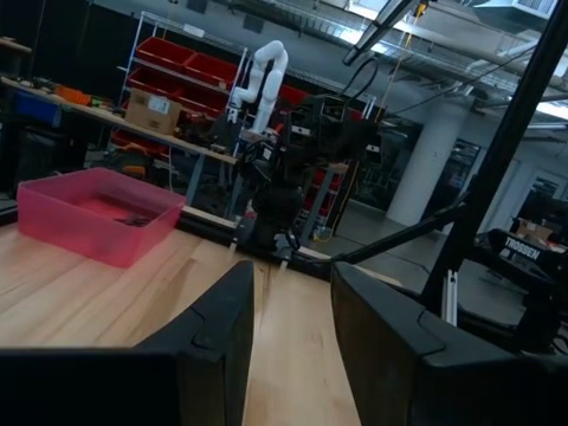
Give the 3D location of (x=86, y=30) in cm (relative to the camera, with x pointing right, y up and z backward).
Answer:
(-180.8, 167.7, -341.8)

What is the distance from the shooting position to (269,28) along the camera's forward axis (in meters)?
4.882

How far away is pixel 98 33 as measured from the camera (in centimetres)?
343.7

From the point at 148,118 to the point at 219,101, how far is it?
0.969 meters

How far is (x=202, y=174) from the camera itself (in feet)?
9.949

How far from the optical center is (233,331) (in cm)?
6.6

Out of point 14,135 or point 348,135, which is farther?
point 14,135

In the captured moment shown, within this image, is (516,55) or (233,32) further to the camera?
(233,32)

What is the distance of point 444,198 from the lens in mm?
5175

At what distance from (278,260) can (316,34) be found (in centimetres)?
478.5

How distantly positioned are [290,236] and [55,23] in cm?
375.5

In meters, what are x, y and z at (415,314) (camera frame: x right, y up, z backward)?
(0.026, -0.020, -0.075)

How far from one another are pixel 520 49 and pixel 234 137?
3.482 meters

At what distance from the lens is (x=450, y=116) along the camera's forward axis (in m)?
5.007

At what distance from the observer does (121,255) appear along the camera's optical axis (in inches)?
20.39

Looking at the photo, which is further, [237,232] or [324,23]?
[324,23]

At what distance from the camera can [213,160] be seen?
3.153m
